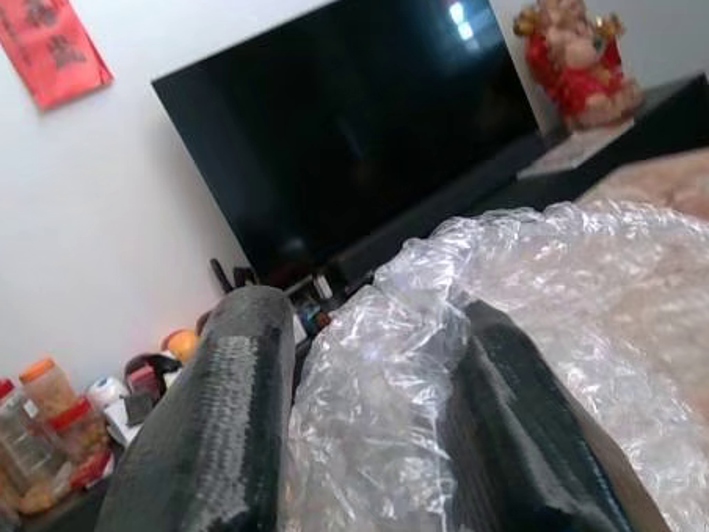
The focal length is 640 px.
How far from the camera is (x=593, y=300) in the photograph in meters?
0.12

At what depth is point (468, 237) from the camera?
0.373ft

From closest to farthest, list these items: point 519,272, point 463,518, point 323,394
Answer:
1. point 463,518
2. point 323,394
3. point 519,272

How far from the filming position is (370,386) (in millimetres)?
83

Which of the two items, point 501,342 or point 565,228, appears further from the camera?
point 565,228

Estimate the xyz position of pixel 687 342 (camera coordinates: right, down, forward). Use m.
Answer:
(0.061, 0.014, 0.119)

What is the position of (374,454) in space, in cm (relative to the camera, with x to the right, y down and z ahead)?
(0.2, 2.3, 7.7)

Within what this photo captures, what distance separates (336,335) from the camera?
9.5 cm

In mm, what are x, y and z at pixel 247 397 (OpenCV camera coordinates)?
(-11, 14, 65)

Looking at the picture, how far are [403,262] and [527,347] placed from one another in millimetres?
34

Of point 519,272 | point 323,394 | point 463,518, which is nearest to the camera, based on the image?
point 463,518

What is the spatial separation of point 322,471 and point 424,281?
0.03m

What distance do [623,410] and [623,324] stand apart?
1.7 centimetres

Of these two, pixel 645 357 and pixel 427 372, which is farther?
pixel 645 357

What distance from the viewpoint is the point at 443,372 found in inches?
3.09

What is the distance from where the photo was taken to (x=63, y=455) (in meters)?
1.17

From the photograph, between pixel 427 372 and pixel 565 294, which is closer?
pixel 427 372

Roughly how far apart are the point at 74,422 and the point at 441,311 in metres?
1.31

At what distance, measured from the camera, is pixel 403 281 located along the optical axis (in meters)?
0.10

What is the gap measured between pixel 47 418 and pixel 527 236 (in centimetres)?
126.6

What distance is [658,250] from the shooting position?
12.9 cm

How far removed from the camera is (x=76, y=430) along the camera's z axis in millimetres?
1224

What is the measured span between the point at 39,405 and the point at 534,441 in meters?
1.30
